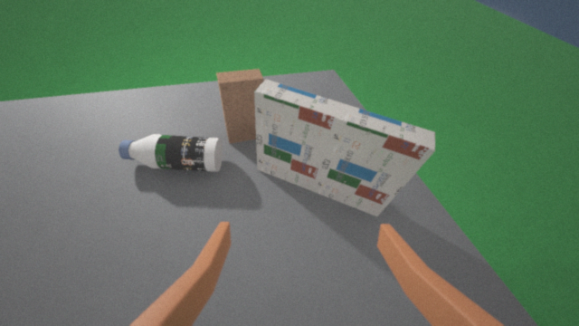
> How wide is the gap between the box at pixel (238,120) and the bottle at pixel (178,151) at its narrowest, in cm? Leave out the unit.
2.4
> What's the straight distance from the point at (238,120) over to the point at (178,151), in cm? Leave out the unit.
10.5
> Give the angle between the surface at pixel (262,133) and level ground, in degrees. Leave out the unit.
90
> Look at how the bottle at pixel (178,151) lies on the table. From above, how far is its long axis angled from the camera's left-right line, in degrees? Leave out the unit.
0
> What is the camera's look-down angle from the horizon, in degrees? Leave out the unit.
51
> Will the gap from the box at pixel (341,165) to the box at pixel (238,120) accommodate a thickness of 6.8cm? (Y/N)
N
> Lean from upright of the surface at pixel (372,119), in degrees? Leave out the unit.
90
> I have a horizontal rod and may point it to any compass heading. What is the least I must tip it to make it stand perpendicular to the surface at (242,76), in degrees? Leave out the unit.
88
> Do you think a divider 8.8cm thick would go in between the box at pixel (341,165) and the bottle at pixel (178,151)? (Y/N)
N
